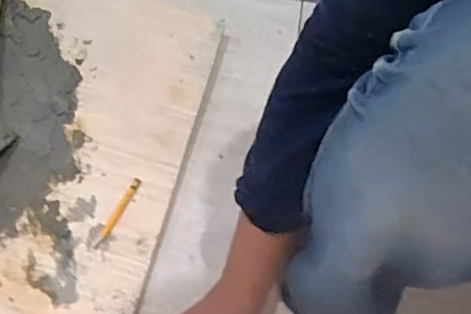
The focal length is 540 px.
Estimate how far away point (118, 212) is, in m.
0.62
